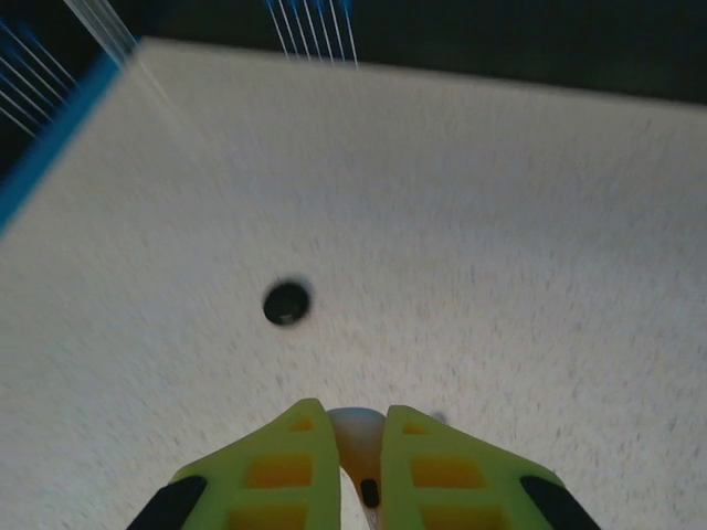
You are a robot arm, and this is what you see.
- How much farther away does point x=398, y=172 sit than point x=313, y=500? Measure in mm.
- Approx. 442 mm
- Which sits closer to the camera, point x=51, y=65 or point x=488, y=246, in this frame?
- Point x=488, y=246
- I want to know how far point x=488, y=246 is from point x=394, y=119. Measure in mm.
- Approx. 206 mm
- camera to point x=256, y=168 distance pls
Measure in mm.
- Approx. 543 mm
- Which is nearest the camera out of point x=636, y=204 and point x=394, y=119?
- Point x=636, y=204
